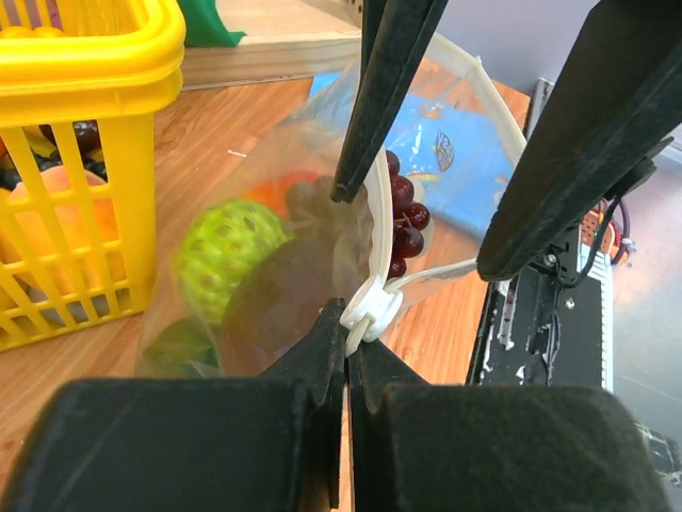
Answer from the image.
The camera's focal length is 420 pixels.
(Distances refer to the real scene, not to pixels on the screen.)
> How far is point (x=303, y=366) to point (x=621, y=305)?
Roughly 48.5 cm
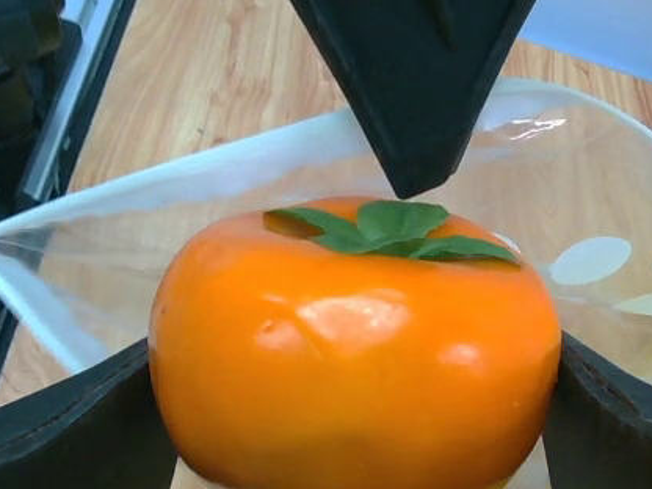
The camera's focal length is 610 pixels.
> How far is point (x=431, y=68) to point (x=243, y=39)?
Roughly 43.5 cm
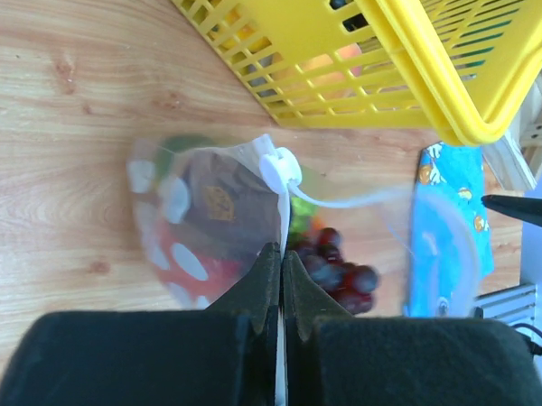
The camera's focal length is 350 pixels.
> How far is point (x=504, y=98) to point (x=32, y=306)?
Roughly 39.0 cm
